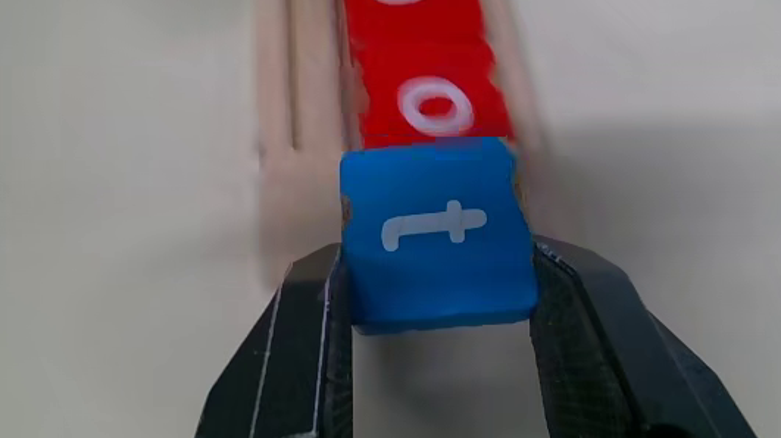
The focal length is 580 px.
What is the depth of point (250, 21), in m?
0.14
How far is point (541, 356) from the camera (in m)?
0.09
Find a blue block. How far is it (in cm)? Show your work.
Location: (422, 274)
Opposite edges: (342, 244), (527, 226)
Span in the image = √((527 - 342)² + (244 - 226)²) = 186 px
True span ≈ 3.0 cm
Distance = focal length × true span / span in the image = 580 × 3.0 / 186 = 9.4 cm
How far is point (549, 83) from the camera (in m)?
0.14
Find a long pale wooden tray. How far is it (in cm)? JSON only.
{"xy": [308, 90], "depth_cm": 13.2}
